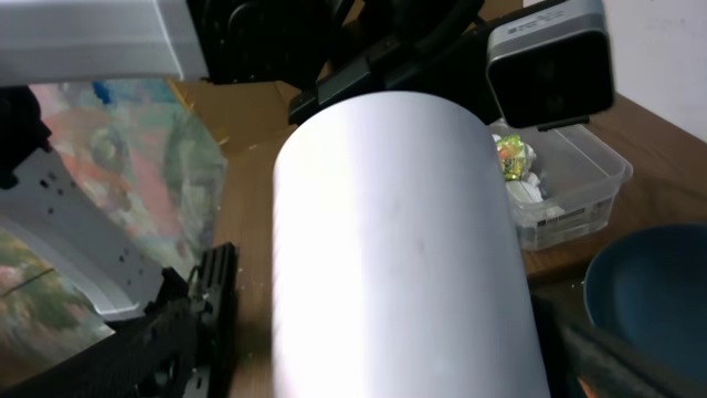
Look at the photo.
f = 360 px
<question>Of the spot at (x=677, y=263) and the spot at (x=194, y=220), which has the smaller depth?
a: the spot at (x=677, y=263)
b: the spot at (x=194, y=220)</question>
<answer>a</answer>
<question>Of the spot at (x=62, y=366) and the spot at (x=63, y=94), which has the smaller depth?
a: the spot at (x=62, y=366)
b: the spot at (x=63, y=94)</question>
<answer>a</answer>
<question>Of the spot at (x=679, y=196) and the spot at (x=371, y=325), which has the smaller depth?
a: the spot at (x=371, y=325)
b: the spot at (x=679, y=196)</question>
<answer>a</answer>
